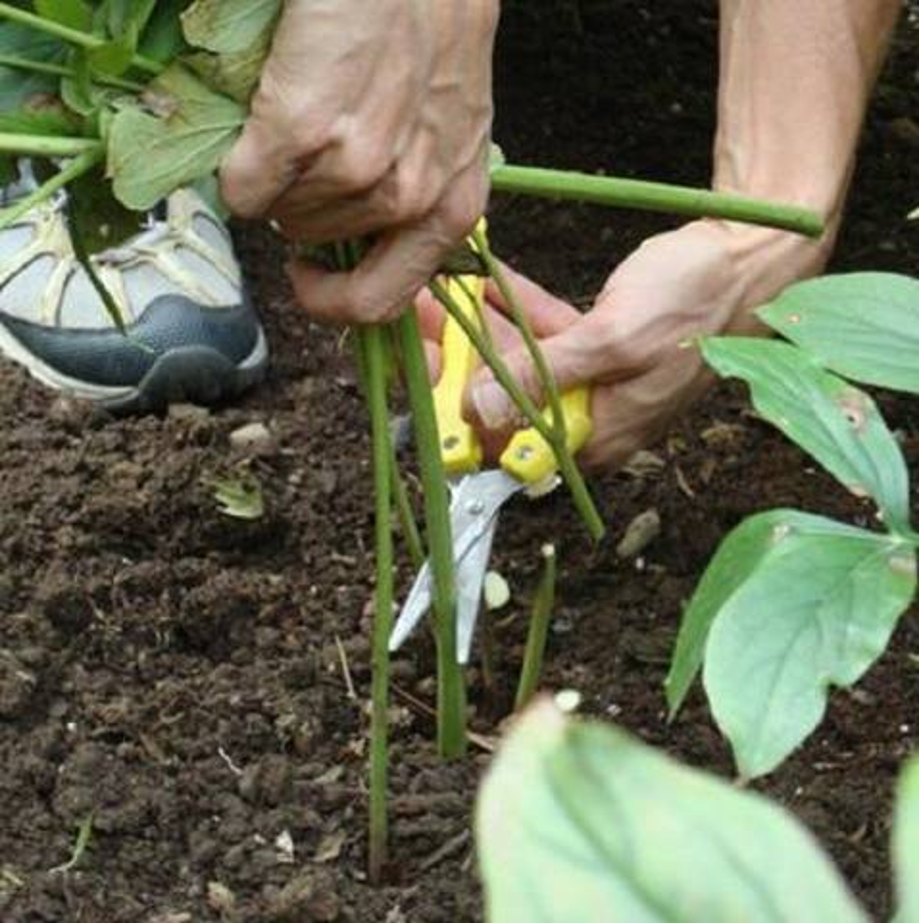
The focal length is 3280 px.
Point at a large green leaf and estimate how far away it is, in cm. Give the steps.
Pixel: (802, 633)
Edge pixels: (729, 739), (871, 533)
Size in the image = sqrt((871 - 729)**2 + (739 - 533)**2) = 250 px
Physical size ~ 7.8 cm
Distance from the camera = focal length * physical size / size in the image = 3280 * 7.8 / 250 = 102.3 cm
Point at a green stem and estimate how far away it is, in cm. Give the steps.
Pixel: (381, 597)
Edge pixels: (377, 327), (377, 881)
Size in the image = 881 - 327 = 554 px
Physical size ~ 22.4 cm
Distance from the camera = focal length * physical size / size in the image = 3280 * 22.4 / 554 = 132.6 cm
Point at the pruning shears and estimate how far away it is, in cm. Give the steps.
Pixel: (479, 481)
Edge pixels: (456, 658), (483, 281)
Size in the image = sqrt((483 - 456)**2 + (658 - 281)**2) = 378 px
Physical size ~ 17.1 cm
Distance from the camera = focal length * physical size / size in the image = 3280 * 17.1 / 378 = 148.4 cm
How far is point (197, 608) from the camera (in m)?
1.56
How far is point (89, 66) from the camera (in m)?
1.22
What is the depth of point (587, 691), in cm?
153.0
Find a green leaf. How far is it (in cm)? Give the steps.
Pixel: (723, 589)
Edge pixels: (668, 702), (777, 510)
Size in the image = sqrt((777 - 668)**2 + (702 - 510)**2) = 221 px
Physical size ~ 7.4 cm
Distance from the camera = focal length * physical size / size in the image = 3280 * 7.4 / 221 = 109.8 cm
